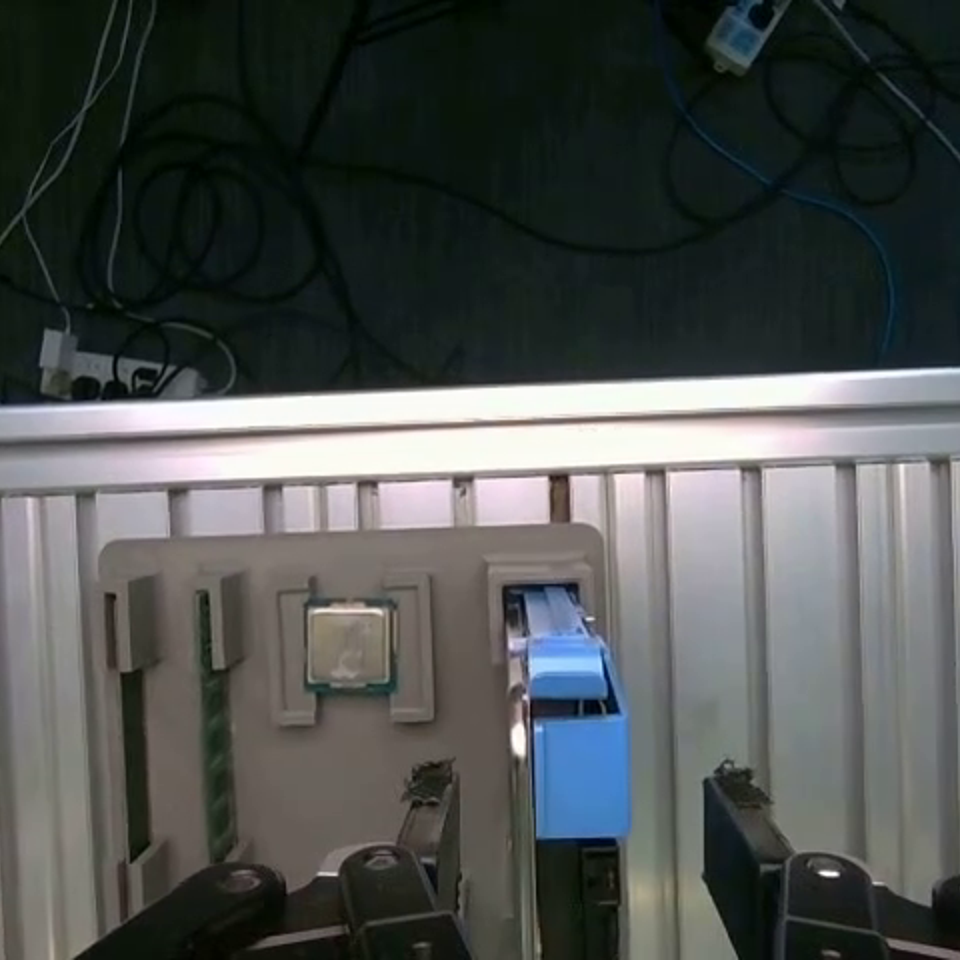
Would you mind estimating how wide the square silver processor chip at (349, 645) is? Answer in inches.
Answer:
1.4in
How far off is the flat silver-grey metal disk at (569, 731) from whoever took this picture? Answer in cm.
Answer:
17.0cm
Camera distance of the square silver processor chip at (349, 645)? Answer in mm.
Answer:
308mm
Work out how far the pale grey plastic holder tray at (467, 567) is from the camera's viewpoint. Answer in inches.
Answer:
12.6in
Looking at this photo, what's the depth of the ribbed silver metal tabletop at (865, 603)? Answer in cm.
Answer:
32.6cm
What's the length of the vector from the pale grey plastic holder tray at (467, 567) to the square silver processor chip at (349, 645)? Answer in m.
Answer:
0.055m
